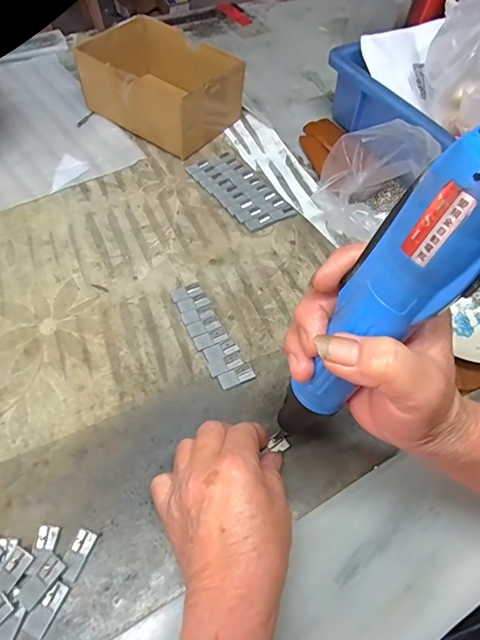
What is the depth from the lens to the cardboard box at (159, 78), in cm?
51.3
